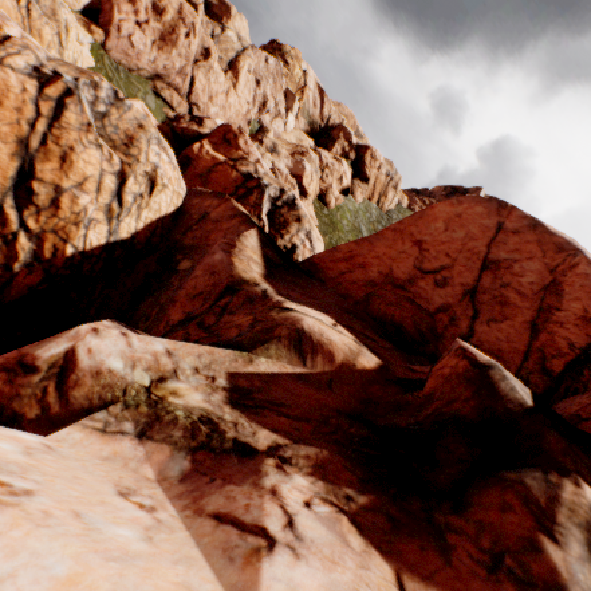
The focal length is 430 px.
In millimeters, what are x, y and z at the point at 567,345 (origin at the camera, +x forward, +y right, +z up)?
(16762, 11071, -2027)

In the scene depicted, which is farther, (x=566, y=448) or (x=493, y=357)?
(x=493, y=357)

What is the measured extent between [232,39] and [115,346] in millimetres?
33124

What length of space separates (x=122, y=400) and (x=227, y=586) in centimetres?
492

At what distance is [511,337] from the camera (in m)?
18.7

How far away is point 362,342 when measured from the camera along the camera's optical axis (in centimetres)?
1464

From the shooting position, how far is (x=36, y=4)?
2275cm

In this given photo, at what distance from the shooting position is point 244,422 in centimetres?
935

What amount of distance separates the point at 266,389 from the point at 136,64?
1049 inches

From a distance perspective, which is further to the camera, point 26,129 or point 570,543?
point 26,129

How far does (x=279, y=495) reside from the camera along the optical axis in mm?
7035

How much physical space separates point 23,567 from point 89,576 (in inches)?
21.7

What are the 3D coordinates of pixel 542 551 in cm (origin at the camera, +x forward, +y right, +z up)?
(657, 402, -416)

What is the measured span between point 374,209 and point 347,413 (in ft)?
159

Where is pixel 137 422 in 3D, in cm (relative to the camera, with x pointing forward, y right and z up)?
(850, -309, -252)

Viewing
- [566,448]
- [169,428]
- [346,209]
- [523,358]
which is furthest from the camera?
[346,209]

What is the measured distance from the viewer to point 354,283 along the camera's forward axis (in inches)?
945

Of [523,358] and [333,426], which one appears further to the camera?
[523,358]

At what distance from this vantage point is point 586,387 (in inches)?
600

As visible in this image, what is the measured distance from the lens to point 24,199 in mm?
16551

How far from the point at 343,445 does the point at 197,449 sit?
10.4 ft

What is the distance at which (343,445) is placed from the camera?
9.35 meters

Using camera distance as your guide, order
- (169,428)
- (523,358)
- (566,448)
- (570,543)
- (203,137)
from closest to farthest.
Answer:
(570,543) < (169,428) < (566,448) < (523,358) < (203,137)
